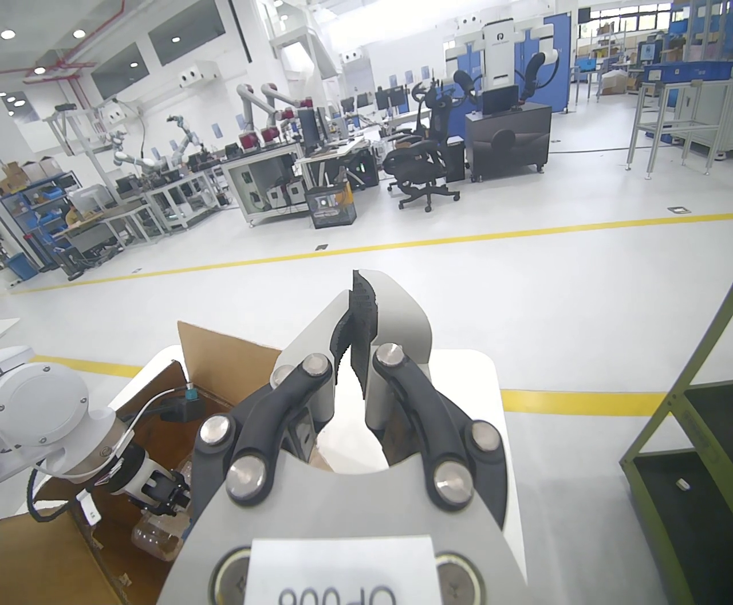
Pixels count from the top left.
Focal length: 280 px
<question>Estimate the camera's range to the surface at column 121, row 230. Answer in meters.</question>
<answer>approx. 4.341m</answer>
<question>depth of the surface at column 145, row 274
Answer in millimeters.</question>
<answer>approx. 3197mm</answer>
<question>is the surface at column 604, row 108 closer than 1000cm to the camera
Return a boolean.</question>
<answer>true</answer>
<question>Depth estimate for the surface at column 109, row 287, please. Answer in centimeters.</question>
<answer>approx. 312.1cm</answer>
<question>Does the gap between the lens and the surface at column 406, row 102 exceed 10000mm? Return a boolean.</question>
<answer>false</answer>
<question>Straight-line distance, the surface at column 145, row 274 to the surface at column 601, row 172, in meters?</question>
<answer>approx. 5.176m</answer>
